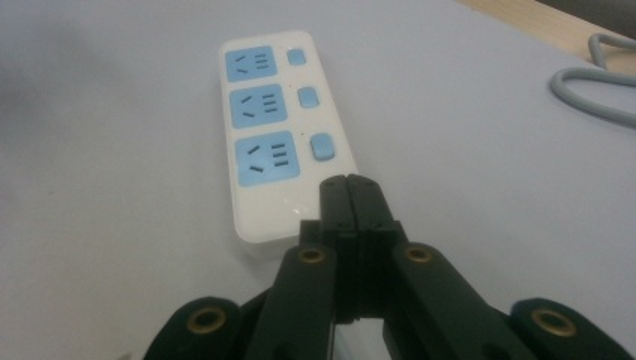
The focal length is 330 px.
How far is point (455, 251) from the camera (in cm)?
18.8
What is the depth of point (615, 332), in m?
0.166
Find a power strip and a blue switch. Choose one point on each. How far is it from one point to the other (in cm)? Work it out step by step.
Power strip: pixel (288, 144), depth ≈ 19.2 cm
Blue switch: pixel (323, 149), depth ≈ 18.9 cm
Gap across the image ≈ 2.0 cm
Depth gap = 19.2 − 18.9 = 0.3 cm
Distance = √(gap across the image² + depth gap²) = √(2.0² + 0.3²) = 2.0 cm
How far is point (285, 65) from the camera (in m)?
0.229
